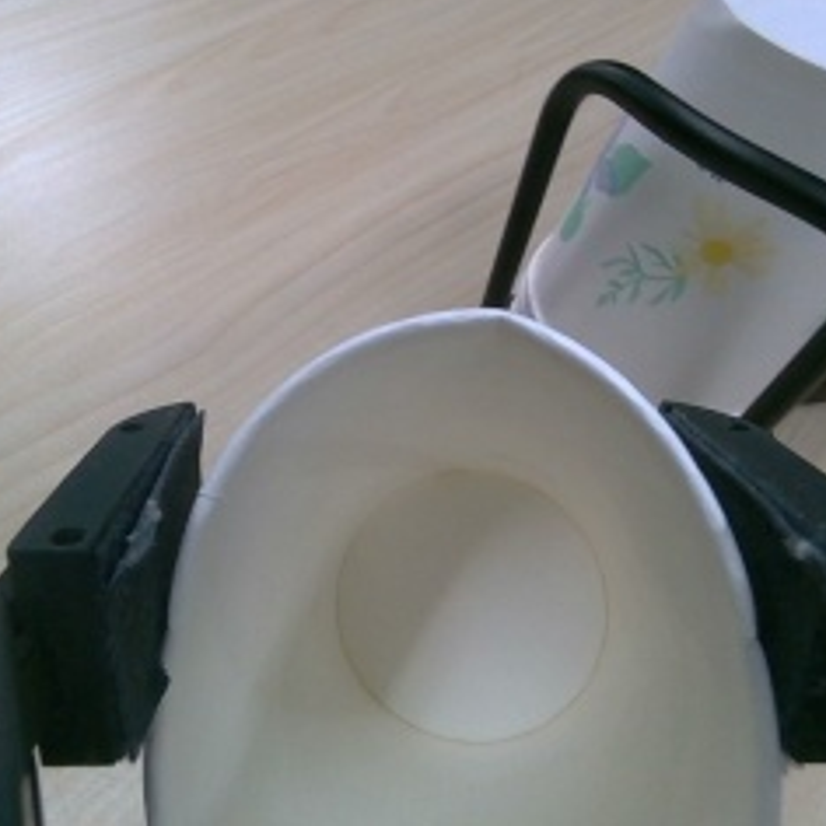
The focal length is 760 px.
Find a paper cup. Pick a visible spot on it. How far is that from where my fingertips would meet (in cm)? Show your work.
Where the fingertips would meet: pixel (419, 457), depth ≈ 11.4 cm
Paper cup: pixel (463, 652), depth ≈ 11.7 cm
Forward = object depth - fingertip depth = 11.7 - 11.4 = 0.3 cm
Right of the fingertips ≈ 0.7 cm
Down from the fingertips ≈ 3.0 cm
Total distance = √(forward² + right² + down²) = √(0.3² + 0.7² + 3.0²) = 3.1 cm
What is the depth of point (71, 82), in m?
0.323
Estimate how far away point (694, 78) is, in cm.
13.8
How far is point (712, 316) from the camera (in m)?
0.157
